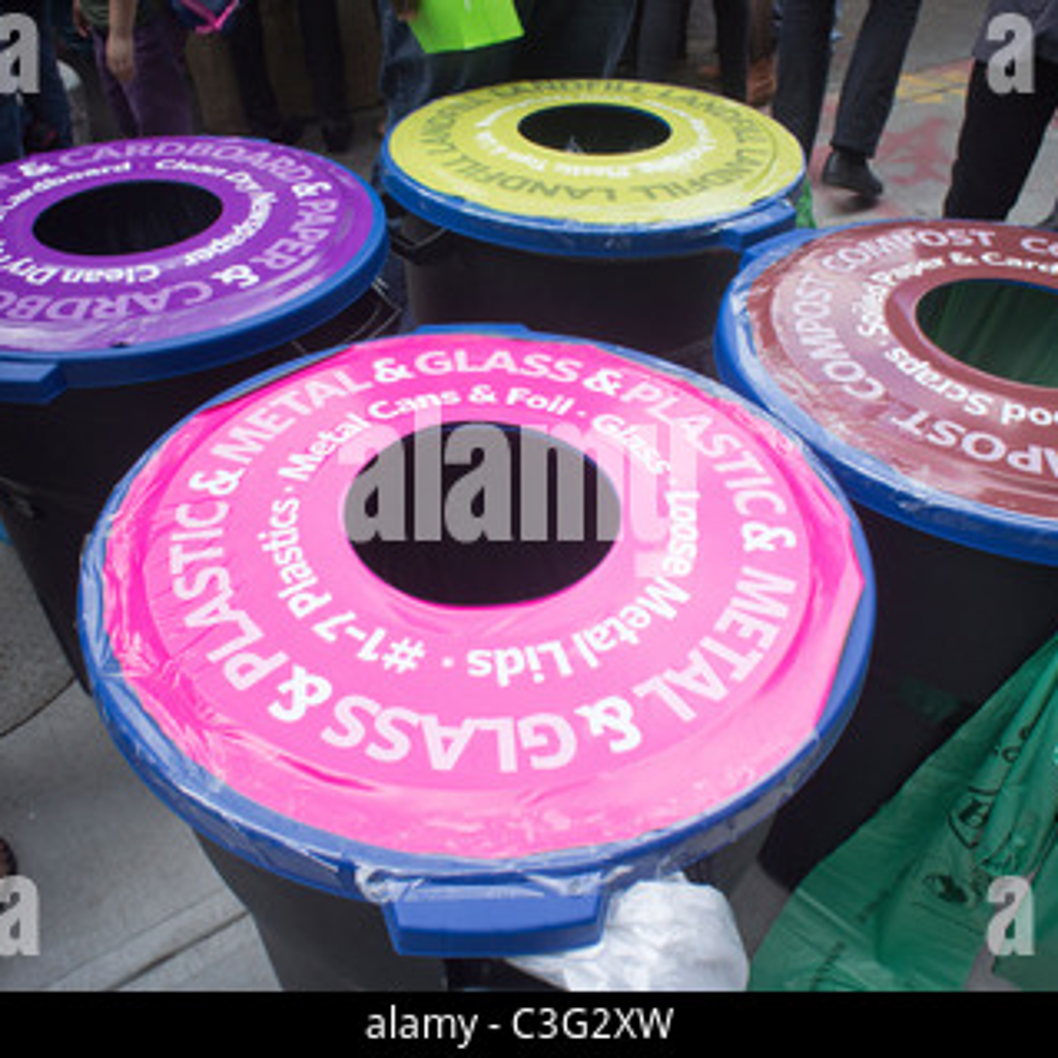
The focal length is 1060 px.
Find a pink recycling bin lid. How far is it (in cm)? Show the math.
Pixel: (472, 688)
Edge pixels: (81, 635), (870, 635)
Size in the image = 870 - 81 = 789 px
True size ≈ 55.1 cm
Distance = focal length * true size / size in the image = 1060 * 55.1 / 789 = 74.0 cm
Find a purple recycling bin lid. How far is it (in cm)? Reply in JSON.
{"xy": [117, 263], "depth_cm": 108.6}
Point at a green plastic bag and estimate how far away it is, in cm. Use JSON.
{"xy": [1016, 817], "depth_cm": 99.6}
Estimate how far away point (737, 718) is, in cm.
71.2
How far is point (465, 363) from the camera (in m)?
0.98
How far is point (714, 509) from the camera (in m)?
0.83
